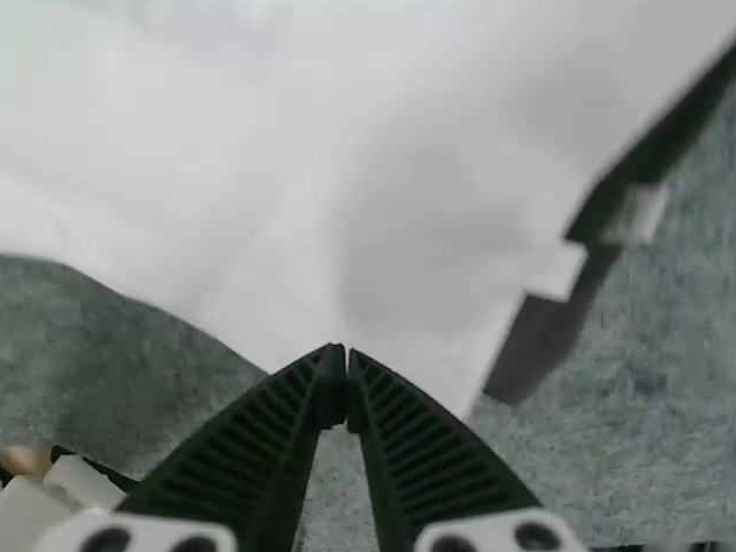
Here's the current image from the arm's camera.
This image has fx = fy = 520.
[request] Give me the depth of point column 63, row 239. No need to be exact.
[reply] 15 cm.
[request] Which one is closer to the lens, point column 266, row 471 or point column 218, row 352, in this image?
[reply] Point column 266, row 471.
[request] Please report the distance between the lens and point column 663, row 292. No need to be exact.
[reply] 21 cm.
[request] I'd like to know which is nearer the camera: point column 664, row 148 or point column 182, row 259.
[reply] Point column 664, row 148.
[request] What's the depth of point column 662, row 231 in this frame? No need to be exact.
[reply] 19 cm.
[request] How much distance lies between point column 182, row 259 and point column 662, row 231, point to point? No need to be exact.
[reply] 17 cm.
